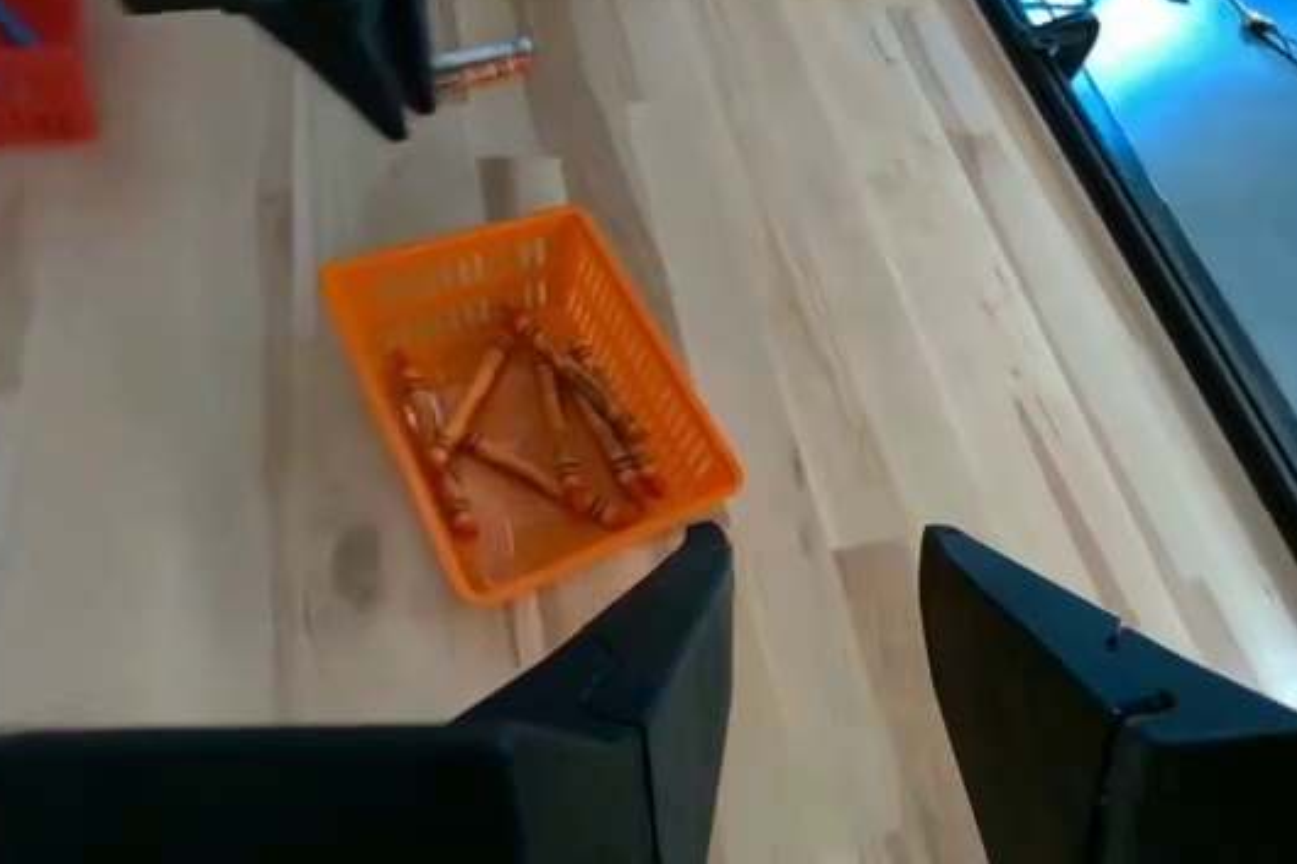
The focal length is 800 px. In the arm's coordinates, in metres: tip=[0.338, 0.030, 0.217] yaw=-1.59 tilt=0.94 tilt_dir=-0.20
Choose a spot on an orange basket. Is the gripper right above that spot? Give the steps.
Orange basket: pixel (419, 297)
Where the gripper would land: (646, 783)
Gap right in the image ≈ -0.115 m
Gap up in the image ≈ 0.181 m
Image right, in the arm's axes = (cos(yaw), sin(yaw)) = (cos(-1.59), sin(-1.59)) = (-0.019, -1.000)
Image up, in the arm's axes = (-sin(yaw), cos(yaw)) = (1.000, -0.019)
Move = gap right · image right + gap up · image up = -0.115 · (-0.019, -1.000) + 0.181 · (1.000, -0.019) = (0.183, 0.112) m
Goal = tip + move = (0.338, 0.030) + (0.183, 0.112) = (0.521, 0.142) m
Length of the move = √(0.183² + 0.112²) = 0.215 m
Lined up (within 0.02 m)? 0.215 ≥ 0.02, so no
